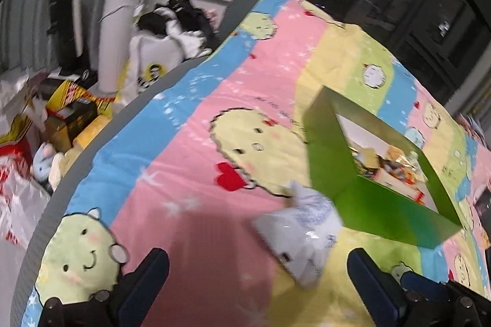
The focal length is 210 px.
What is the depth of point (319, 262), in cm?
15.3
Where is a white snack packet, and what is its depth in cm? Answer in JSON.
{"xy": [300, 237], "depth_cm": 14.4}
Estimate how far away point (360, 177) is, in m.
0.162
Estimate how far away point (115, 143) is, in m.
0.151
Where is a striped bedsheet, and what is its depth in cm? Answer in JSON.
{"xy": [197, 177], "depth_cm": 16.9}
